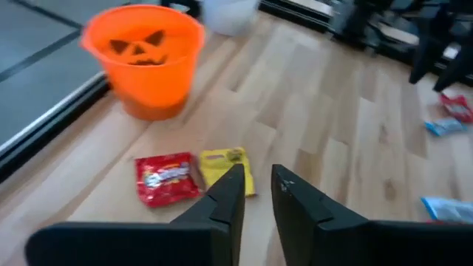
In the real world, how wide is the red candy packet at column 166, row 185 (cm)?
6.8 cm
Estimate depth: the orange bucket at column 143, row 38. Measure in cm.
38.2 cm
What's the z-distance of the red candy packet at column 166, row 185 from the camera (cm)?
30.2 cm
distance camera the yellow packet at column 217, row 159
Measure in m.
0.335 m
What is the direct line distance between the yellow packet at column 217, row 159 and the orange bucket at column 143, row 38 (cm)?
23.2 cm
